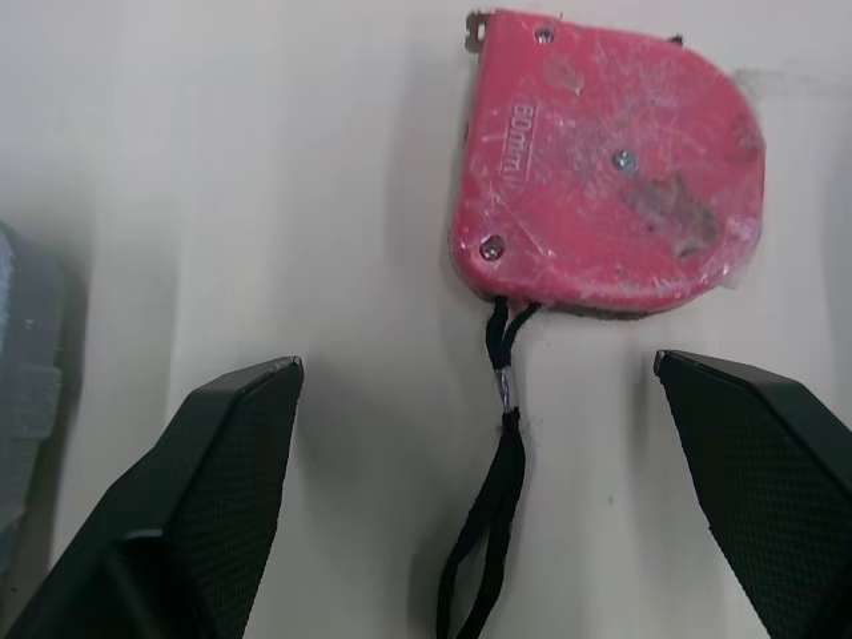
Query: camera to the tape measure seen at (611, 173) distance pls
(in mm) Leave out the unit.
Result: 100
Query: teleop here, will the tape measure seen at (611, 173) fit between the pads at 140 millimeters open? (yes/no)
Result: Yes.
